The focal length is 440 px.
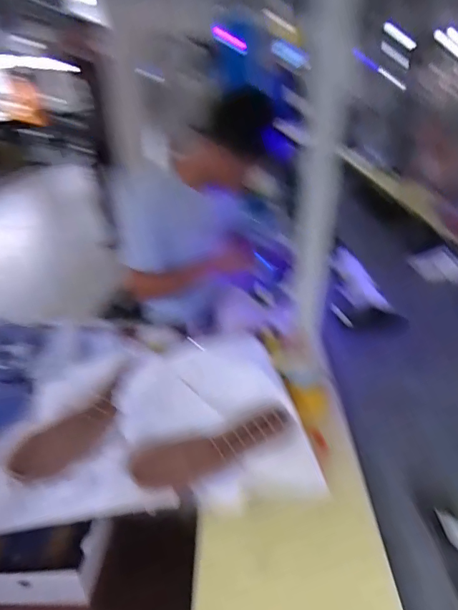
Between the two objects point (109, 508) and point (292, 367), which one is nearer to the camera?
point (109, 508)

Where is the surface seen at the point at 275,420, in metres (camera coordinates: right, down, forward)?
(0.083, 0.204, 0.738)

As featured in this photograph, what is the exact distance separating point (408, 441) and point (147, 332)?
0.711 m

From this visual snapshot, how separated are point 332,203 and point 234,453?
217.5cm

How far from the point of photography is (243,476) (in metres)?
0.677

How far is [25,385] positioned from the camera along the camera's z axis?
0.868 m

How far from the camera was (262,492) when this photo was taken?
666 millimetres

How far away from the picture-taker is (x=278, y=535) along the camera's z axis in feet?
2.297

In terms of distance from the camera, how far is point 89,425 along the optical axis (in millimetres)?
753

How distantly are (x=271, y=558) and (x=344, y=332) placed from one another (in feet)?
2.328

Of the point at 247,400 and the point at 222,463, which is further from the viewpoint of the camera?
the point at 247,400

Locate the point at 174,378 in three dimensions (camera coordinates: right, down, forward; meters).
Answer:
(-0.100, 0.140, 0.810)

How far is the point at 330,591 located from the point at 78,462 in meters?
0.454

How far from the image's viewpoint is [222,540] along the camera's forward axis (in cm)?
70.0

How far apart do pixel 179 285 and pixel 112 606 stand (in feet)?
2.819

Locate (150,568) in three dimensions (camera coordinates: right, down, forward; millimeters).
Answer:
(-145, 489, 770)

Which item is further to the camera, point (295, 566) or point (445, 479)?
point (445, 479)

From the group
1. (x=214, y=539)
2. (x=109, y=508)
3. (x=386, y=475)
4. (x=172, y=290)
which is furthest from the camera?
(x=172, y=290)

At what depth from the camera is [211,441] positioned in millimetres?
719

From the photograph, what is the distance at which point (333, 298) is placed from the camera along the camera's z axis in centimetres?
132.1

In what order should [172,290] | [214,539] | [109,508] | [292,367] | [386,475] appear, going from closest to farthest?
[109,508] < [214,539] < [292,367] < [386,475] < [172,290]

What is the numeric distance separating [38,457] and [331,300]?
35.54 inches

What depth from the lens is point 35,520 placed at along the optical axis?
0.623m
